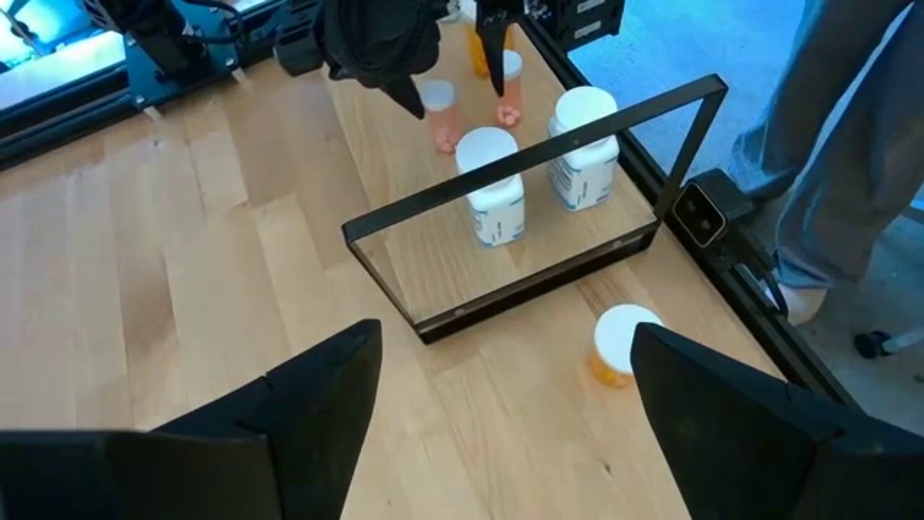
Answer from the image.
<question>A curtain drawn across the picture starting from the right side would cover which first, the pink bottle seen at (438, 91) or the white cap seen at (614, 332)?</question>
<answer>the white cap</answer>
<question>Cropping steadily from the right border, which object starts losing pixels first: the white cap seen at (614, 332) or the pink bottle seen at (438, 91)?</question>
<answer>the white cap</answer>
